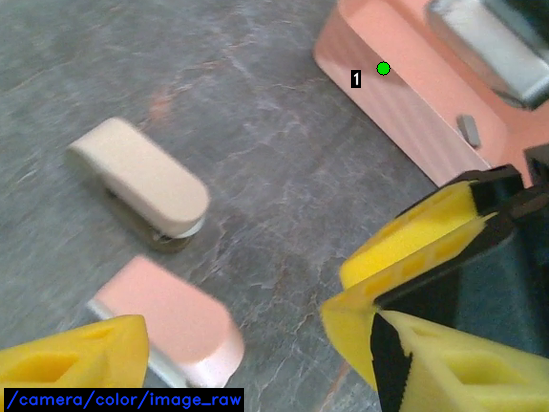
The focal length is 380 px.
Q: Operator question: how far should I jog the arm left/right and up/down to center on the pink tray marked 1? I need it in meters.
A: The offset is 0.074 meters to the right and 0.042 meters up.
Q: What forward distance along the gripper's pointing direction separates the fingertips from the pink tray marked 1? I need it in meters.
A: Approx. 0.166 meters.
